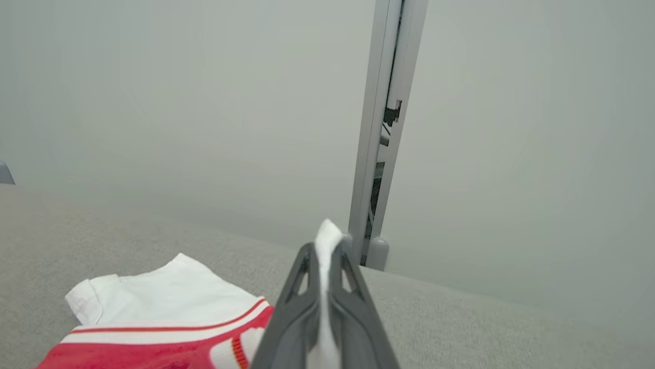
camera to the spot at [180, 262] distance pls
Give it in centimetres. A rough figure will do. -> around 34 cm
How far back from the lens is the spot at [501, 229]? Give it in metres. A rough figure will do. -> around 0.55 m
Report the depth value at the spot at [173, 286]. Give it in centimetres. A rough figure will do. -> around 29 cm
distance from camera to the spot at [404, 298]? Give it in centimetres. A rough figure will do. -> around 35 cm
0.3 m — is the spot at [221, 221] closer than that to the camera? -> no
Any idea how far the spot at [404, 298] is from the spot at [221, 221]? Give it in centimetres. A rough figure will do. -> around 47 cm
